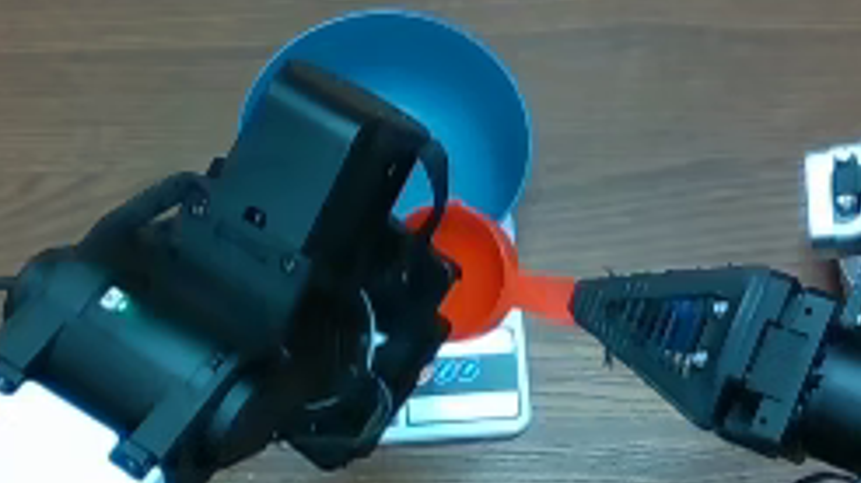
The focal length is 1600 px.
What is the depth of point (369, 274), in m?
0.64
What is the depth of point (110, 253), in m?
0.49
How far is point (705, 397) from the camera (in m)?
0.62
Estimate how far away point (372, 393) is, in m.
0.65
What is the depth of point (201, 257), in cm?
53.1
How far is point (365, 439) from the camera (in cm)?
65.7
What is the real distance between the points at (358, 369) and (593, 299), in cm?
11.1
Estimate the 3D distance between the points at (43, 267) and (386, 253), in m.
0.18
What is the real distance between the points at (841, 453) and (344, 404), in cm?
19.8
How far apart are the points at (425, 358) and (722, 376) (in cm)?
12.0
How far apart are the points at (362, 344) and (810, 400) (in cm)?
17.8
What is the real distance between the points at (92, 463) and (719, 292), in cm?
28.3
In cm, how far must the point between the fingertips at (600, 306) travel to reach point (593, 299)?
2.9
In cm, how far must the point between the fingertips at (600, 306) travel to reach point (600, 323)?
3.3
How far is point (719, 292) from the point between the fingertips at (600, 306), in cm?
7.2
